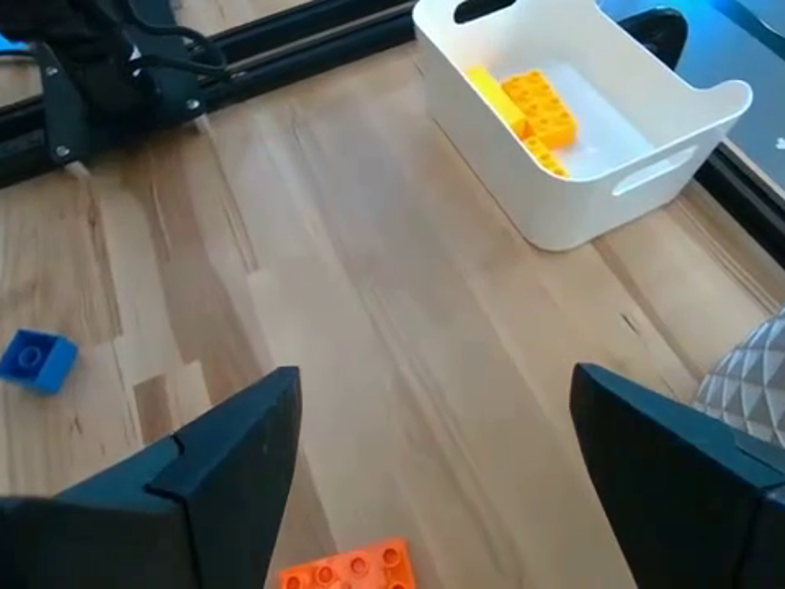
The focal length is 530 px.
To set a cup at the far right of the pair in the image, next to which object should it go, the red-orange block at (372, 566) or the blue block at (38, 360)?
the red-orange block
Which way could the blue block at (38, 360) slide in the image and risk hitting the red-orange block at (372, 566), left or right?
right
